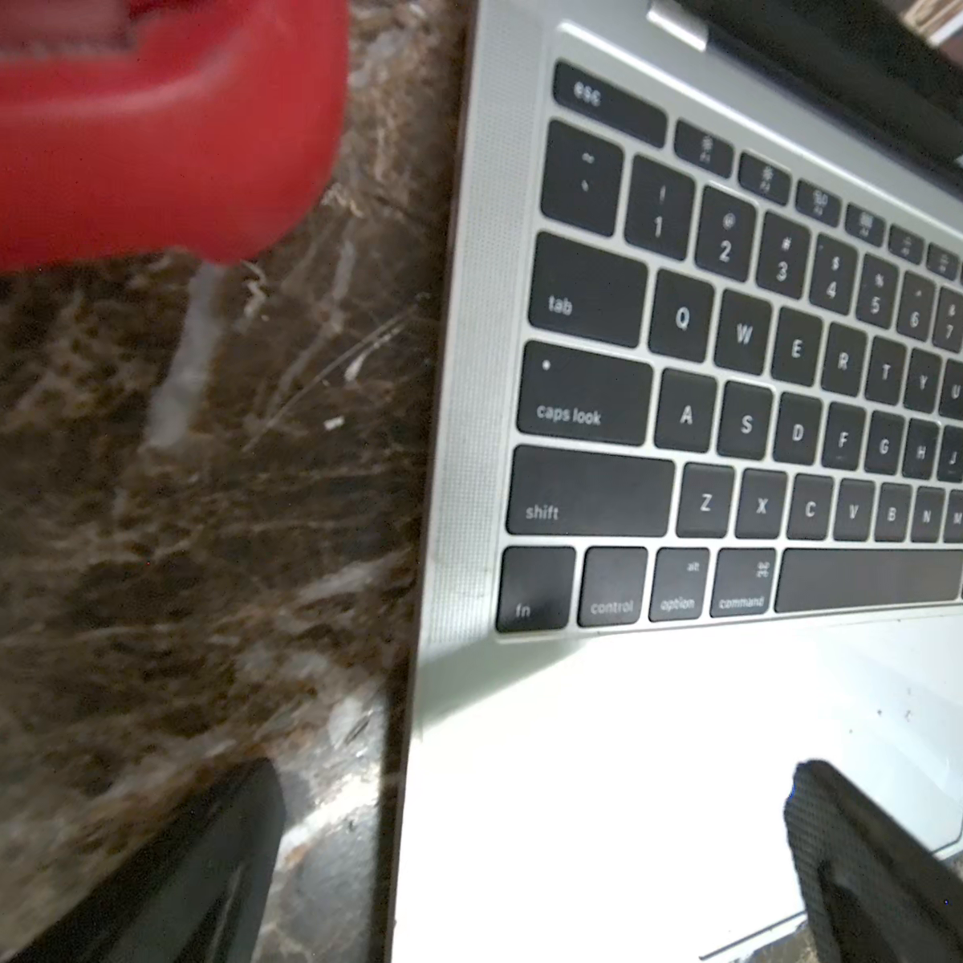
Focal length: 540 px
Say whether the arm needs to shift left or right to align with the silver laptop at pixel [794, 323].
My answer: right.
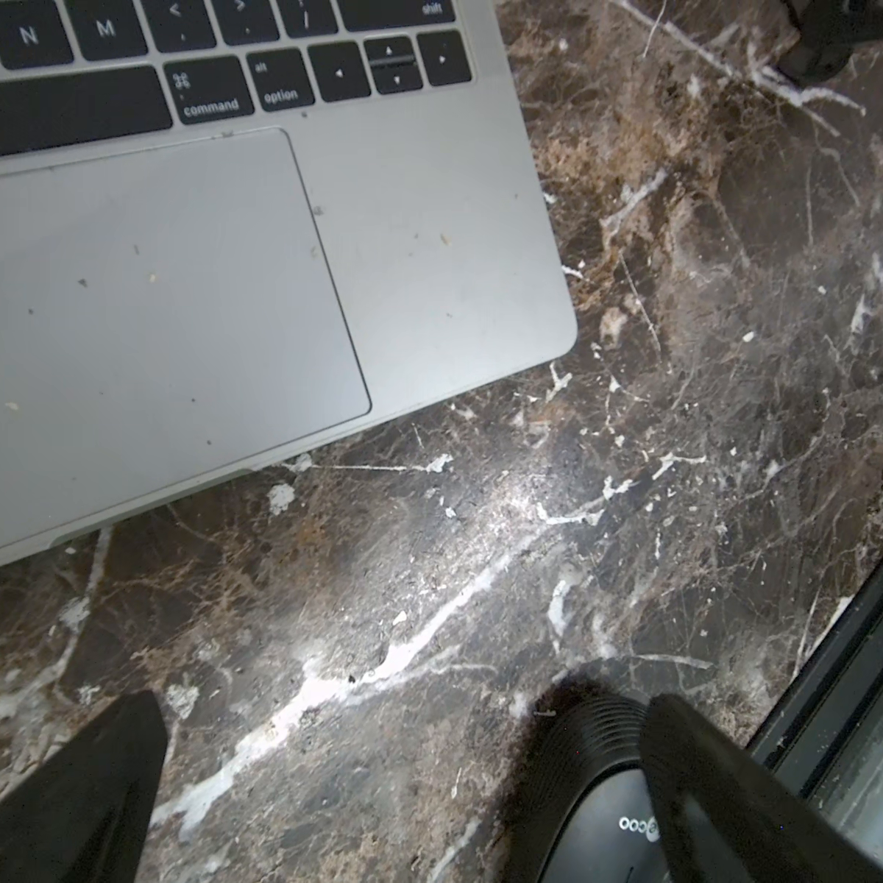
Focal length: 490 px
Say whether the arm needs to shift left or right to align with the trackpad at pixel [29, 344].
My answer: left.
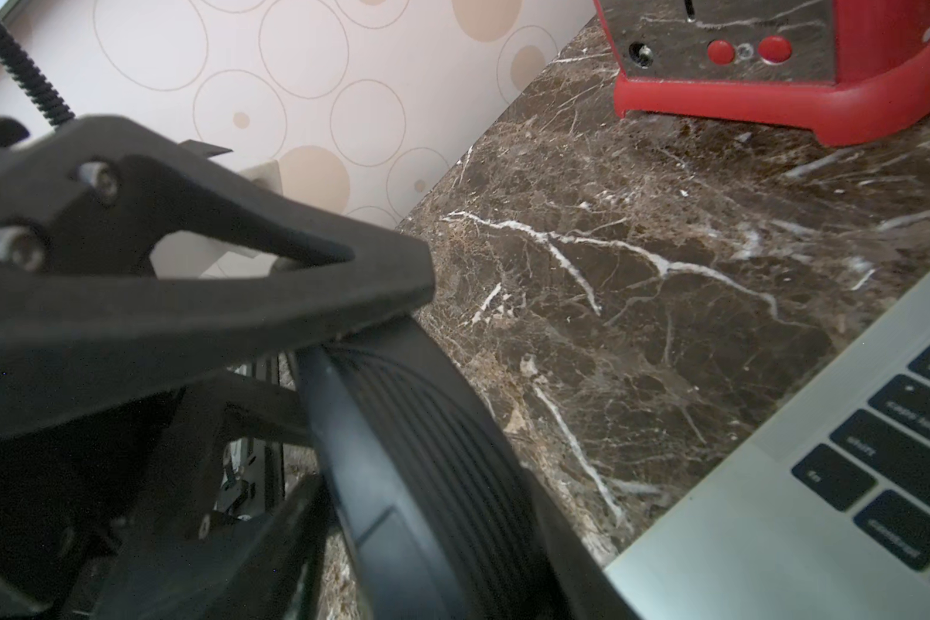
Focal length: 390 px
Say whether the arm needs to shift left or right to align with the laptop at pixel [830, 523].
My answer: right.
